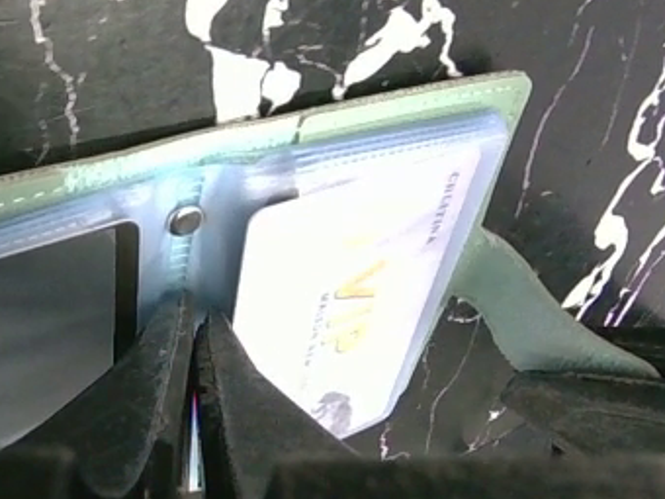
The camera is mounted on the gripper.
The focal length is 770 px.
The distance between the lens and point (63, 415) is 86 millimeters.
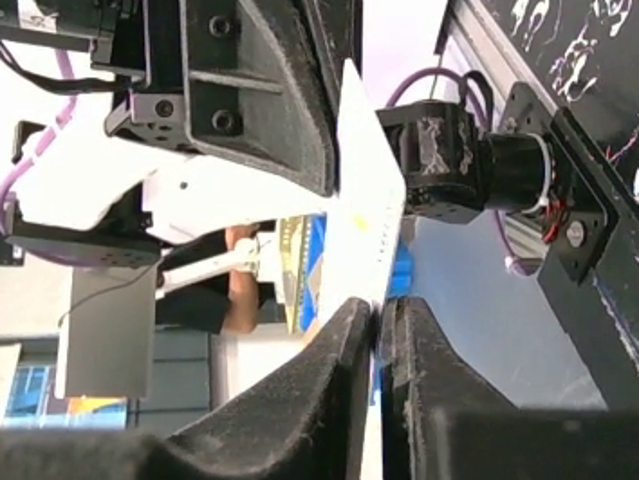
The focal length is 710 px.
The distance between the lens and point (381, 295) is 142 millimeters.
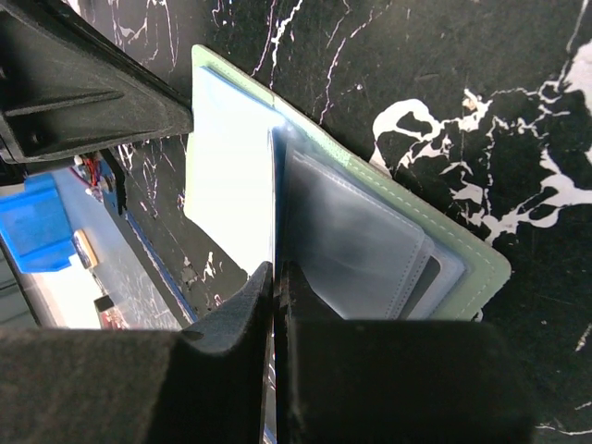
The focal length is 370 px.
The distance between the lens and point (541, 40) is 76 millimeters.
